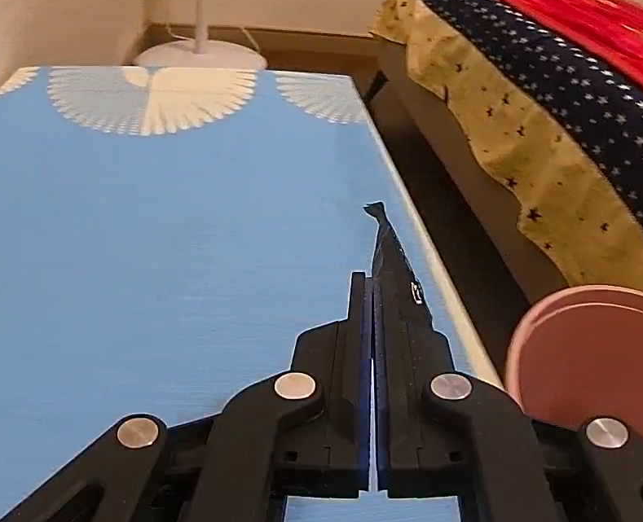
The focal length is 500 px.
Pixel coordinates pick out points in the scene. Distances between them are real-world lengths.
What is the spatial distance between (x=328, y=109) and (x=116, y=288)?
0.335 m

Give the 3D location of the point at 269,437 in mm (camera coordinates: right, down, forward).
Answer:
(-8, 28, 75)

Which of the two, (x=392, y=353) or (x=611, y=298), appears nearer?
(x=392, y=353)

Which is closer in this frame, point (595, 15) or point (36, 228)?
point (36, 228)

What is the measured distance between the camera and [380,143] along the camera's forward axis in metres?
0.499

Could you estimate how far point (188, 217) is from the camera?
39.8cm

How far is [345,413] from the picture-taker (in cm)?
8.5

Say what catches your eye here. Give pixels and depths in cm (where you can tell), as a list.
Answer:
- flat black wrapper (394, 274)
- blue table (89, 266): 34.1 cm

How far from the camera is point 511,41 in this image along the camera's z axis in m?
0.653

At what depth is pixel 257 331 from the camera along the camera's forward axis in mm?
323

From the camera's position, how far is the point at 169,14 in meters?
1.460

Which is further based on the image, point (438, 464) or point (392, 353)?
point (392, 353)

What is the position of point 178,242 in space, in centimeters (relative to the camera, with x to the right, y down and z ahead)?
(-11.0, -1.2, 37.6)

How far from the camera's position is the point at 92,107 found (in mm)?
514

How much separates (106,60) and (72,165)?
80.4 cm

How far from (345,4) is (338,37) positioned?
12.3 cm

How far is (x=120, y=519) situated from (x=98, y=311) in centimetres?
28.2

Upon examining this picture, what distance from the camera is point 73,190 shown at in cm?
40.2
